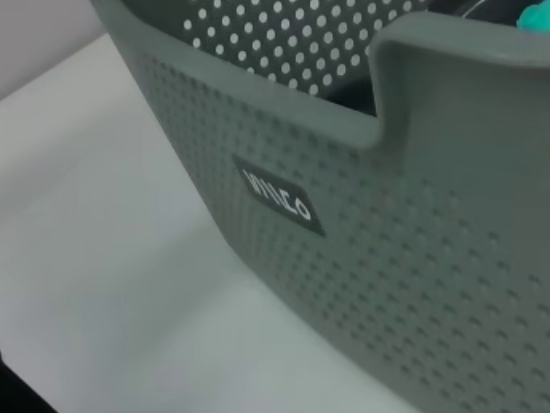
(1) How far back from the lens is the spot at pixel [29, 36] in cm? Digits only.
Solution: 81.6
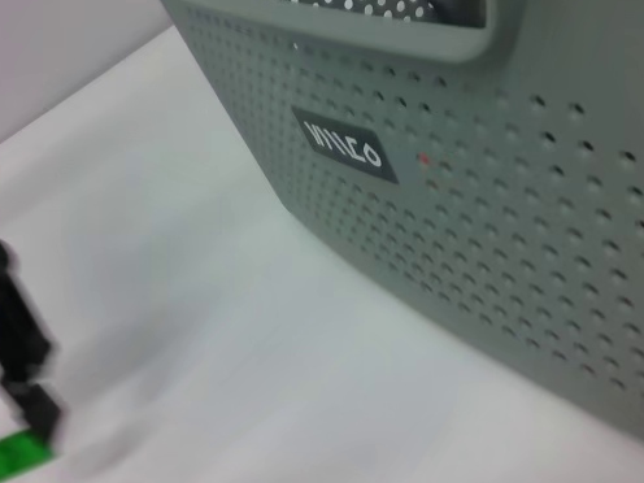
(2) How far back from the lens is the spot at pixel [0, 308] in cm? Digits only.
Solution: 29.3
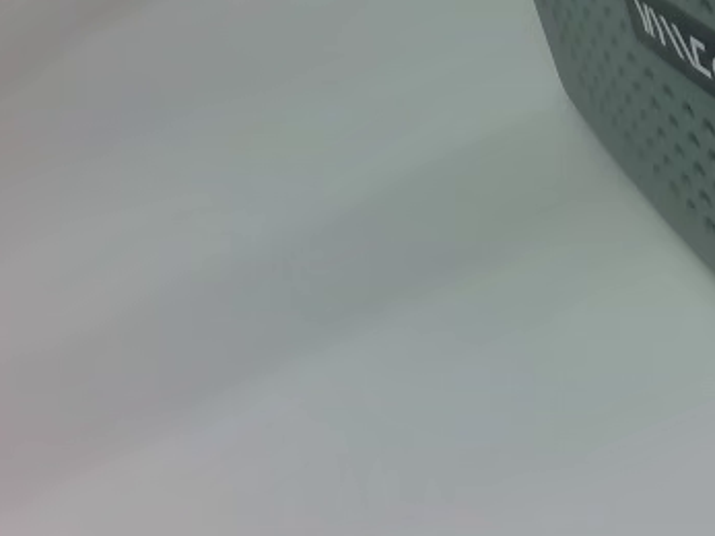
(3) How far back from the lens is the spot at pixel [73, 188] in cm? Digits only.
Solution: 54.7
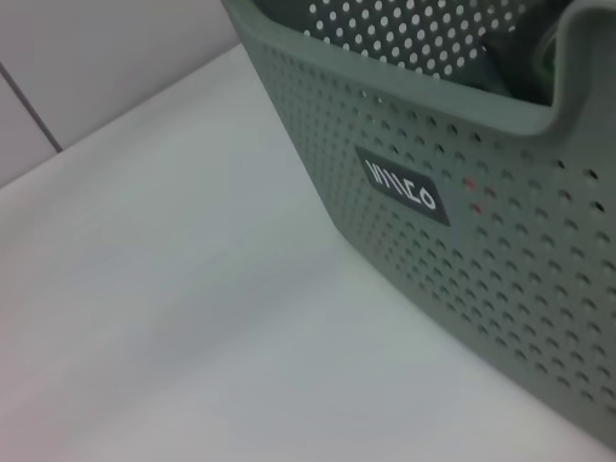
(4) How far back from the lens is the spot at pixel [35, 95] in cm? Digits only.
Solution: 70.5
